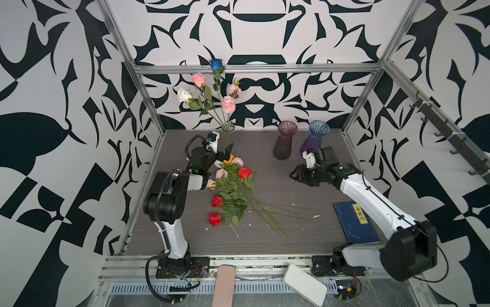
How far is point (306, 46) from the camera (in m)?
0.897
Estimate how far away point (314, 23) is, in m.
0.820
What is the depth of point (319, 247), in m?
0.806
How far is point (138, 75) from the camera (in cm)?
97.1
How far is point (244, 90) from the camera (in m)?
1.080
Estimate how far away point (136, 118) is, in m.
1.006
